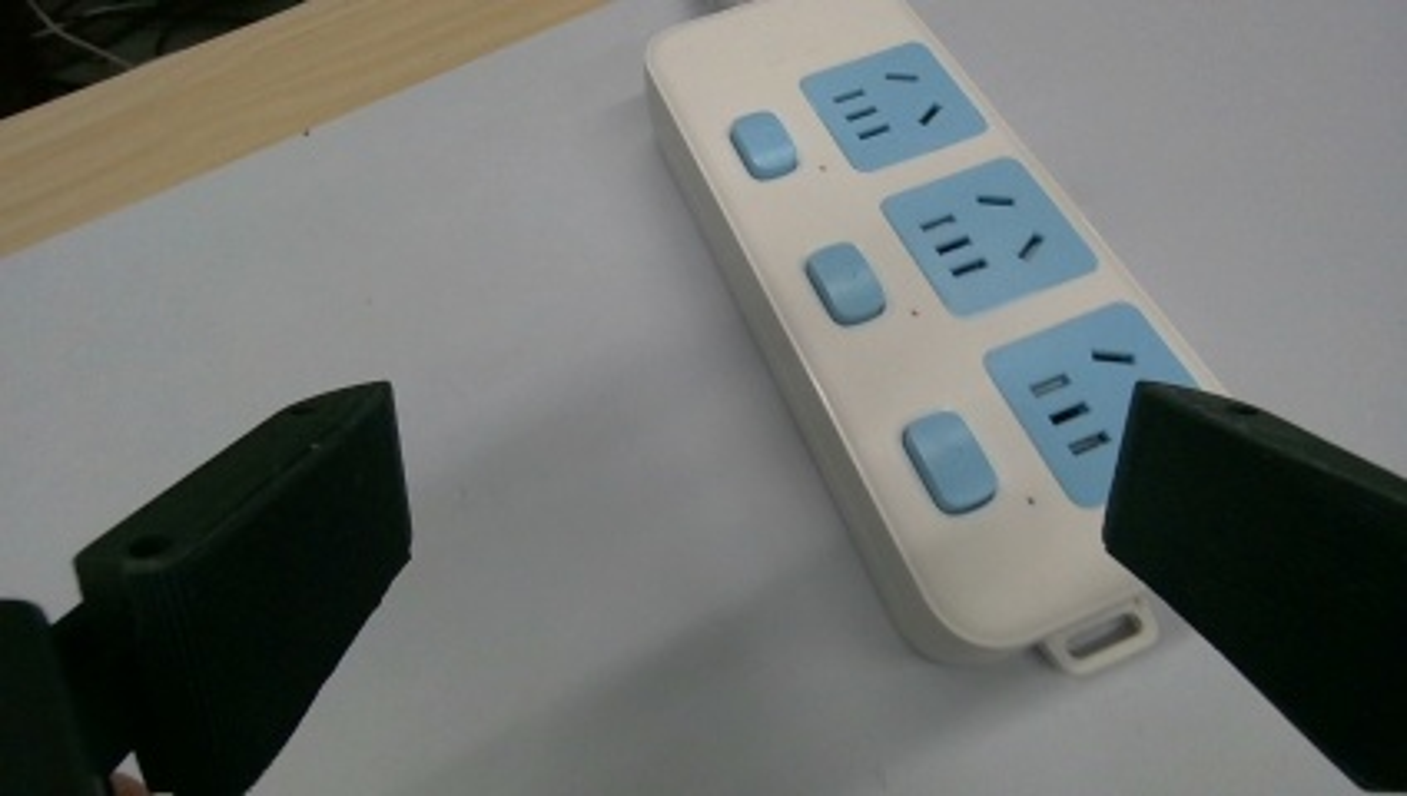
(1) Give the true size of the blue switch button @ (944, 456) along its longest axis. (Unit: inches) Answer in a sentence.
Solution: From one end to the other, the blue switch button @ (944, 456) is roughly 0.7 in.
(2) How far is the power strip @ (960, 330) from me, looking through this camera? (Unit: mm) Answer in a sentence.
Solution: Relative to the camera, the power strip @ (960, 330) sits at a depth of 144 mm.
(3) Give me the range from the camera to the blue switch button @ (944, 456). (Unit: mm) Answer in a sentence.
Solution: Relative to the camera, the blue switch button @ (944, 456) sits at a depth of 131 mm.
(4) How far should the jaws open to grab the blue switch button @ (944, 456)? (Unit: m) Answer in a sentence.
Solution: The width across the blue switch button @ (944, 456) works out to 0.012 m.
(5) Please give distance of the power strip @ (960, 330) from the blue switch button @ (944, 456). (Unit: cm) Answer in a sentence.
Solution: From the power strip @ (960, 330) to the blue switch button @ (944, 456) it is 2.8 cm.
